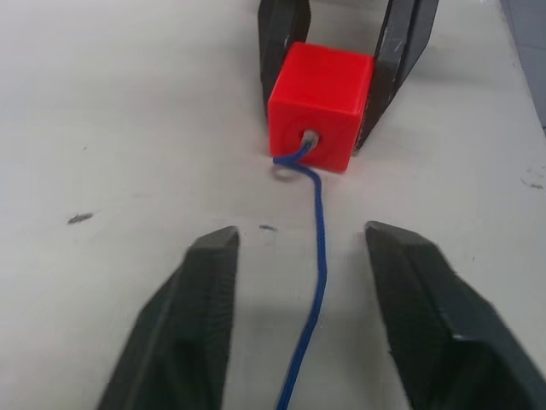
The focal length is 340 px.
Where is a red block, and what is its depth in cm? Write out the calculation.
Position in the image: (319, 94)
Edge pixels: (271, 95), (362, 115)
Span in pixels = sqrt((362 - 271)**2 + (115 - 95)**2) = 93 px
True span ~ 2.9 cm
Depth = focal length * true span / span in pixels = 340 * 2.9 / 93 = 10.6 cm
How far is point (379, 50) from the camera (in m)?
0.114
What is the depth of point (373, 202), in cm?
11.6
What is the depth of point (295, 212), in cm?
11.4
